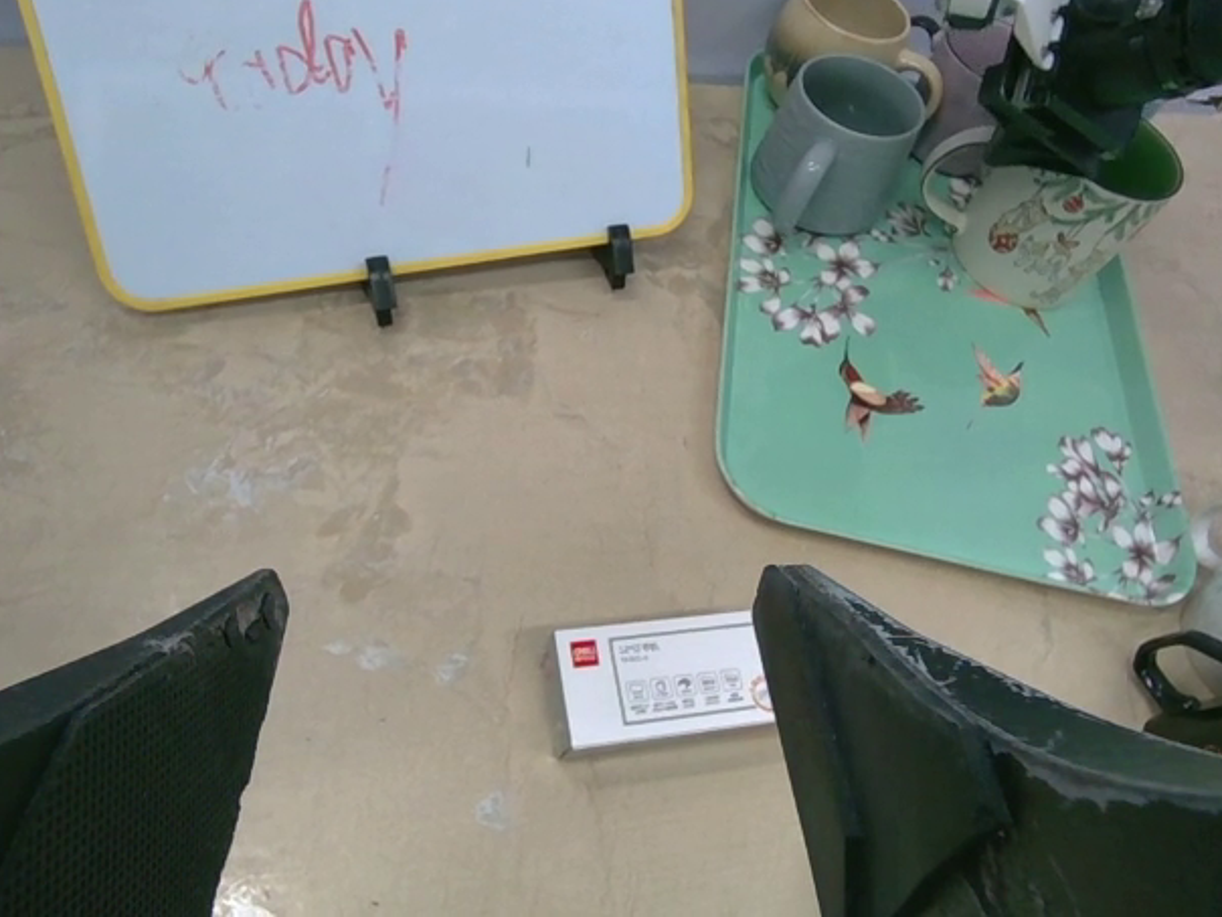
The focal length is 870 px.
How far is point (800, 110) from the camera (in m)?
0.569
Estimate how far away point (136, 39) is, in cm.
43.7
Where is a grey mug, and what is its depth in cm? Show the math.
Position in the image: (838, 138)
Edge pixels: (798, 227), (874, 62)
Apparent span = sqrt((874 - 798)^2 + (227 - 62)^2) = 182 px
Physical span: about 12.7 cm
Distance = focal length * physical span / apparent span = 870 * 12.7 / 182 = 60.7 cm
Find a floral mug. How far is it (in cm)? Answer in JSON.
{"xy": [1067, 229], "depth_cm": 57.6}
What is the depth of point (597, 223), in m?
0.537
